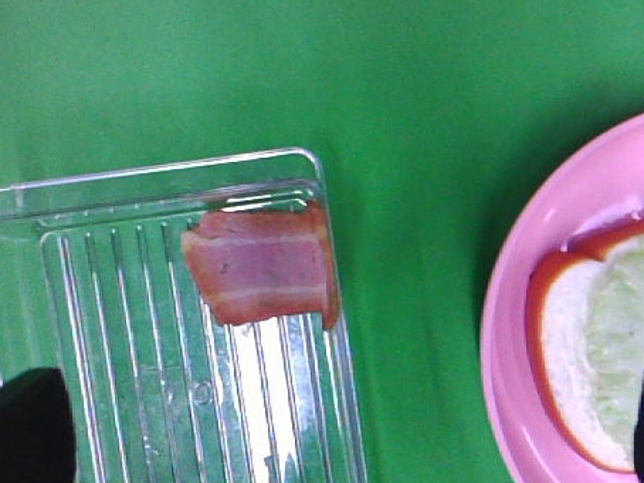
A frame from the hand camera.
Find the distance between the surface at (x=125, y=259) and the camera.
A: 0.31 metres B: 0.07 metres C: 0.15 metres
A
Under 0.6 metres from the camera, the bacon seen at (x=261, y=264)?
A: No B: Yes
B
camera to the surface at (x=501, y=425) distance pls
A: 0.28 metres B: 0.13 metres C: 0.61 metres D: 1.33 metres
A
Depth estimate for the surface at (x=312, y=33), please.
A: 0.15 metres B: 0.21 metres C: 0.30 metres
C
